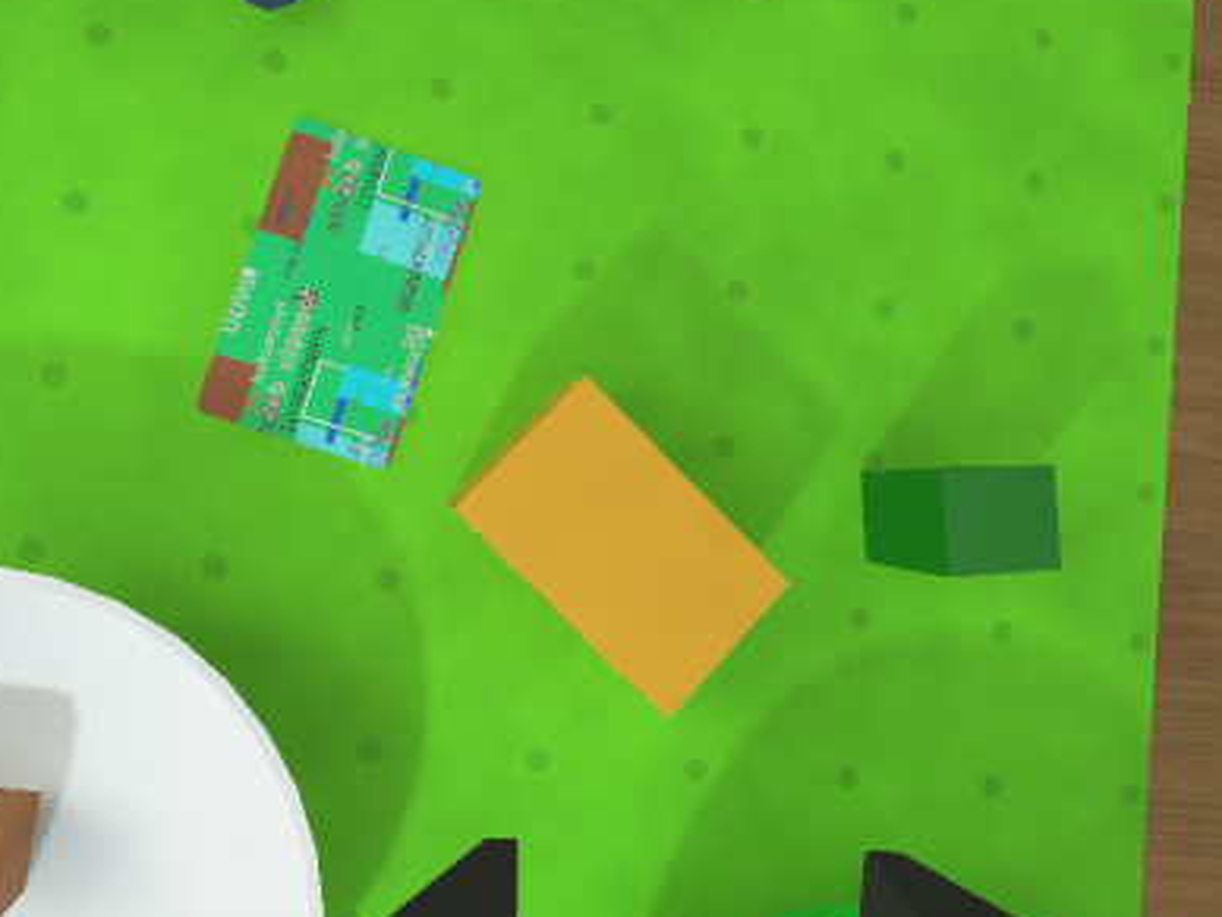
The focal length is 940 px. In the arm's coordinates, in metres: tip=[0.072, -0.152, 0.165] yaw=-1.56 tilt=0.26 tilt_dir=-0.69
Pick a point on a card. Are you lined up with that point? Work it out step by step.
Card: at (338, 294)
Where the gripper would land: (504, 636)
Offset right in the picture: about -0.049 m
Offset up in the picture: about 0.094 m
Picture right, in the arm's axes = (cos(yaw), sin(yaw)) = (cos(-1.56), sin(-1.56)) = (0.011, -1.000)
Picture up, in the arm's axes = (-sin(yaw), cos(yaw)) = (1.000, 0.011)
Move = offset right * picture right + offset up * picture up = -0.049 * (0.011, -1.000) + 0.094 * (1.000, 0.011) = (0.093, 0.050) m
Goal = tip + move = (0.072, -0.152) + (0.093, 0.050) = (0.165, -0.102) m
Length of the move = sqrt(0.093^2 + 0.050^2) = 0.106 m
Lined up (within 0.02 m)? 0.106 >= 0.02, so no
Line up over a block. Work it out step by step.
Block: at (622, 543)
Where the gripper would land: (504, 636)
Offset right in the picture: about 0.024 m
Offset up in the picture: about 0.029 m
Picture right, in the arm's axes = (cos(yaw), sin(yaw)) = (cos(-1.56), sin(-1.56)) = (0.011, -1.000)
Picture up, in the arm's axes = (-sin(yaw), cos(yaw)) = (1.000, 0.011)
Move = offset right * picture right + offset up * picture up = 0.024 * (0.011, -1.000) + 0.029 * (1.000, 0.011) = (0.029, -0.024) m
Goal = tip + move = (0.072, -0.152) + (0.029, -0.024) = (0.101, -0.176) m
Length of the move = sqrt(0.029^2 + (-0.024)^2) = 0.038 m
Lined up to begin with (within 0.02 m)? 0.038 >= 0.02, so no
